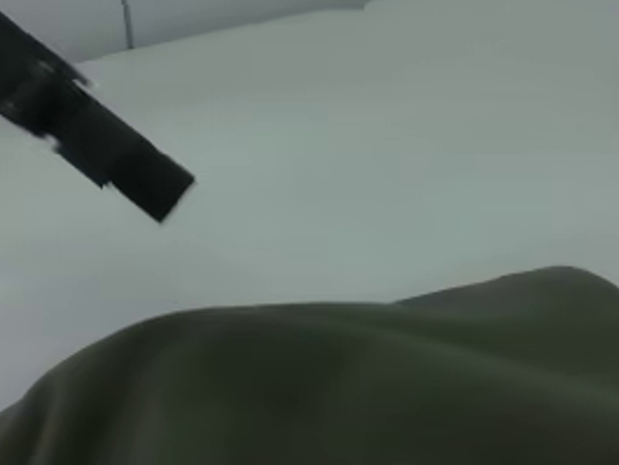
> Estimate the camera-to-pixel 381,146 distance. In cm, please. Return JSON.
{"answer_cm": 72.0}
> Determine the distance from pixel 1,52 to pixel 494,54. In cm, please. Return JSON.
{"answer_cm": 44.5}
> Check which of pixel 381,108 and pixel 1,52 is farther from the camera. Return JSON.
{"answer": "pixel 381,108"}
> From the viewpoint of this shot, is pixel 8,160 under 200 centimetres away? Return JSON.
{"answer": true}
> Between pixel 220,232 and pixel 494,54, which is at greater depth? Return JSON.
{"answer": "pixel 494,54"}
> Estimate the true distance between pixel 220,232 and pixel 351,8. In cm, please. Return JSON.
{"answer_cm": 41.8}
